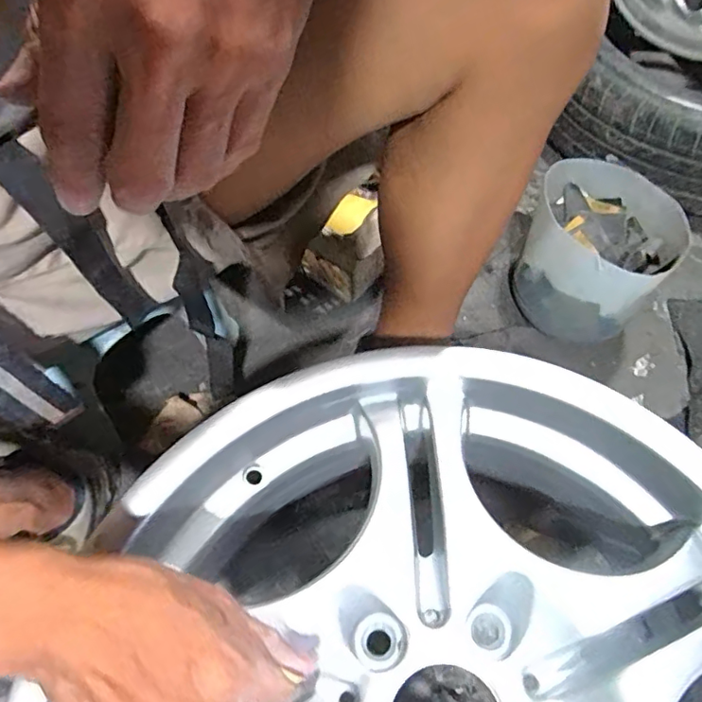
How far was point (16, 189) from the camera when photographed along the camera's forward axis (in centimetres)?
31.2

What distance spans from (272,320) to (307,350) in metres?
0.07

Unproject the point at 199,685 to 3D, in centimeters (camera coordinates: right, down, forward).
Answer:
(-6.8, 15.2, 25.7)

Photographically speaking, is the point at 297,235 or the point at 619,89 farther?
the point at 619,89

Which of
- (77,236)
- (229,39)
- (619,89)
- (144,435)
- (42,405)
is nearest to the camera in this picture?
(229,39)

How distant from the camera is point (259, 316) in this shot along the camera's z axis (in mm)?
709

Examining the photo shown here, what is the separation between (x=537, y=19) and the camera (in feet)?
0.82

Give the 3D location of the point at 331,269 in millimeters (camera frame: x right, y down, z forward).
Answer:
(-21, -98, 665)

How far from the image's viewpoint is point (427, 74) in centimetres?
28.9

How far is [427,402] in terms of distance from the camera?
16.30 inches

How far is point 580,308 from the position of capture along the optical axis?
60.6 cm

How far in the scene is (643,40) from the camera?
2.489ft

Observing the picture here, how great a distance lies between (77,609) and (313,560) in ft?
0.94

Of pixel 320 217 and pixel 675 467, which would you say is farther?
pixel 320 217

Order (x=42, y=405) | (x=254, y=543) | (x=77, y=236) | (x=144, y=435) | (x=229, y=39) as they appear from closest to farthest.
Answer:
(x=229, y=39)
(x=77, y=236)
(x=42, y=405)
(x=254, y=543)
(x=144, y=435)

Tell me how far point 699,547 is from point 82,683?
0.36 metres

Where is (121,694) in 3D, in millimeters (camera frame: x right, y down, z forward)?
(-102, 155, 258)

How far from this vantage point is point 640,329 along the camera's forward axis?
2.191 ft

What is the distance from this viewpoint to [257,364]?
67.0 centimetres

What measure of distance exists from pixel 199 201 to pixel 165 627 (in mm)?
255

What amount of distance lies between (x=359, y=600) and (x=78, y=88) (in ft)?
0.97

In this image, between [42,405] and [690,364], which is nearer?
[42,405]

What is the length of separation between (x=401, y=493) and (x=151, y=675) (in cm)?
17.0
